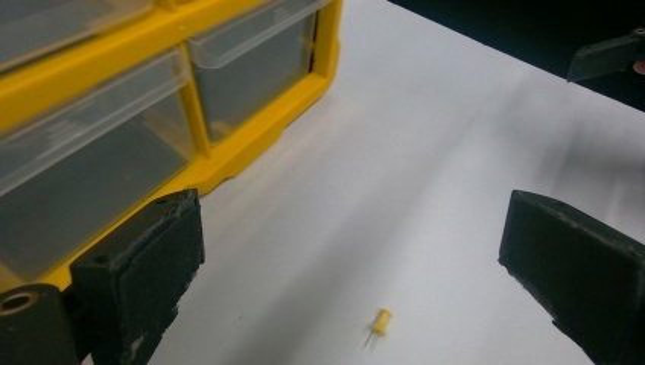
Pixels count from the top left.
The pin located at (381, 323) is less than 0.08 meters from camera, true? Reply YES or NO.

NO

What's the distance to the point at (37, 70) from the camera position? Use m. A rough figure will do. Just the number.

0.11

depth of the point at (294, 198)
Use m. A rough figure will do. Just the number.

0.23

